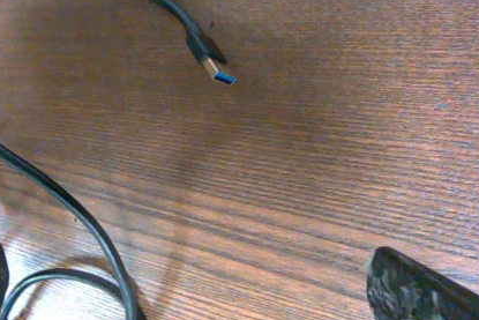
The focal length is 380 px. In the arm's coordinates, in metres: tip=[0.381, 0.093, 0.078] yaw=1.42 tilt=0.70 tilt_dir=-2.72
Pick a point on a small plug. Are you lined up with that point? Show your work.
Small plug: pixel (202, 46)
Going straight down, the gripper lands at: (270, 225)
Offset right in the image: about -0.031 m
Offset up in the image: about 0.088 m
Image right, in the arm's axes = (cos(yaw), sin(yaw)) = (cos(1.42), sin(1.42)) = (0.150, 0.989)
Image up, in the arm's axes = (-sin(yaw), cos(yaw)) = (-0.989, 0.150)
Move = offset right * image right + offset up * image up = -0.031 * (0.150, 0.989) + 0.088 * (-0.989, 0.150) = (-0.092, -0.017) m
New position = tip + move = (0.381, 0.093) + (-0.092, -0.017) = (0.289, 0.076) m
Distance to move = sqrt((-0.092)^2 + (-0.017)^2) = 0.094 m
Lined up (within 0.02 m)? 0.094 >= 0.02, so no
